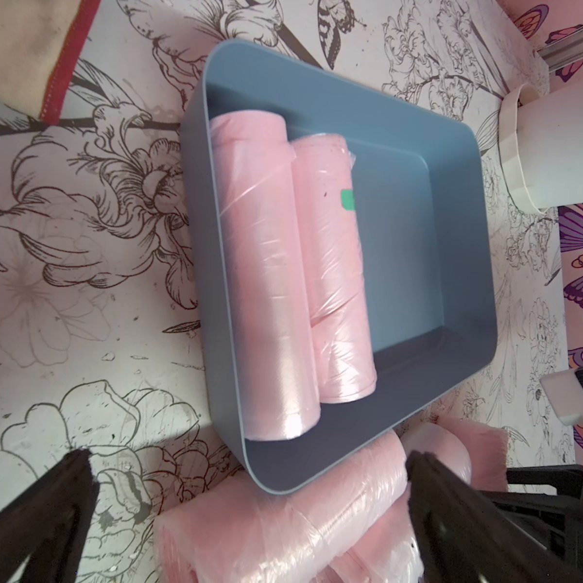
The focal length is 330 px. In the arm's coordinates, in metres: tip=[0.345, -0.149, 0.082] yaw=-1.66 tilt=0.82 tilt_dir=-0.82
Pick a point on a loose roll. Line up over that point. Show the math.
Loose roll: at (282, 525)
Spot straight below the gripper: (163, 414)
Offset right in the picture ≈ 0.036 m
Offset up in the picture ≈ -0.038 m
Picture right, in the arm's axes = (cos(yaw), sin(yaw)) = (cos(-1.66), sin(-1.66)) = (-0.089, -0.996)
Picture up, in the arm's axes = (-sin(yaw), cos(yaw)) = (0.996, -0.089)
Move = offset right · picture right + offset up · picture up = 0.036 · (-0.089, -0.996) + (-0.038) · (0.996, -0.089) = (-0.041, -0.032) m
New position = tip + move = (0.345, -0.149) + (-0.041, -0.032) = (0.304, -0.181) m
Length of the move = √((-0.041)² + (-0.032)²) = 0.052 m
Lined up before the move (within 0.02 m)? 0.052 ≥ 0.02, so no
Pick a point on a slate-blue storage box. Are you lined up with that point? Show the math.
Slate-blue storage box: at (407, 262)
Spot straight below the gripper: (163, 414)
Offset right in the picture ≈ 0.207 m
Offset up in the picture ≈ 0.089 m
Picture right, in the arm's axes = (cos(yaw), sin(yaw)) = (cos(-1.66), sin(-1.66)) = (-0.089, -0.996)
Picture up, in the arm's axes = (-sin(yaw), cos(yaw)) = (0.996, -0.089)
Move = offset right · picture right + offset up · picture up = 0.207 · (-0.089, -0.996) + 0.089 · (0.996, -0.089) = (0.070, -0.214) m
New position = tip + move = (0.345, -0.149) + (0.070, -0.214) = (0.415, -0.363) m
Length of the move = √(0.070² + (-0.214)²) = 0.225 m
Lined up (within 0.02 m)? 0.225 ≥ 0.02, so no
